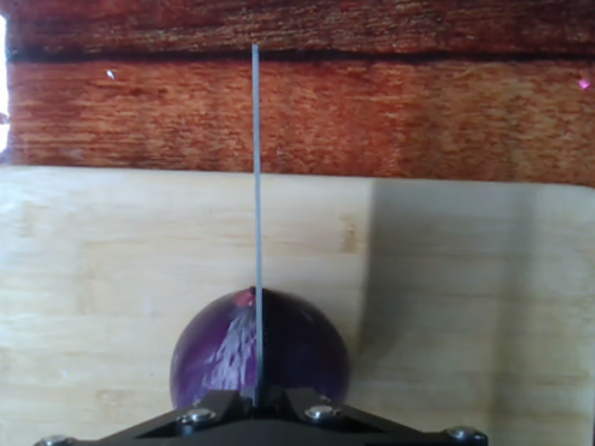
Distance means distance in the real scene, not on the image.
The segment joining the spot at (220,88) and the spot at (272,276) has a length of 4.2 in.
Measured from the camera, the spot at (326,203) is 13.2 in away.
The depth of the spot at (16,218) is 13.3 in.
